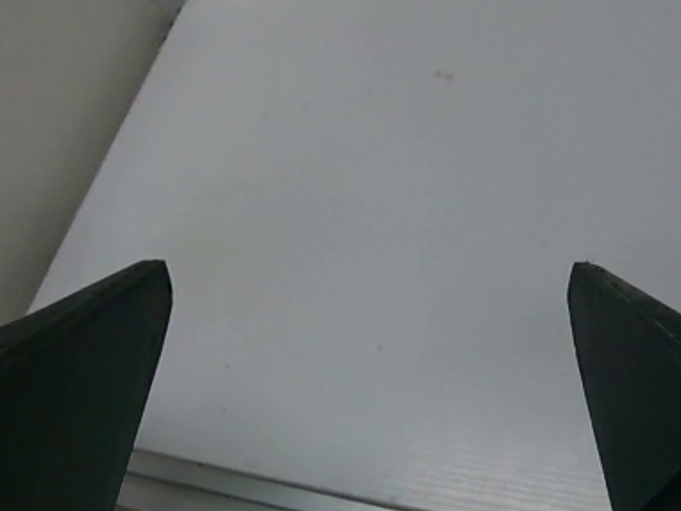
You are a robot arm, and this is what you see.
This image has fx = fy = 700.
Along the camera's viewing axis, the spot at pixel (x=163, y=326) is 15 centimeters out.
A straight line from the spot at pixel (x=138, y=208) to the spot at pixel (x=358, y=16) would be 35 centimeters long.
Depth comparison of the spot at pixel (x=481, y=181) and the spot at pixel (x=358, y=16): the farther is the spot at pixel (x=358, y=16).
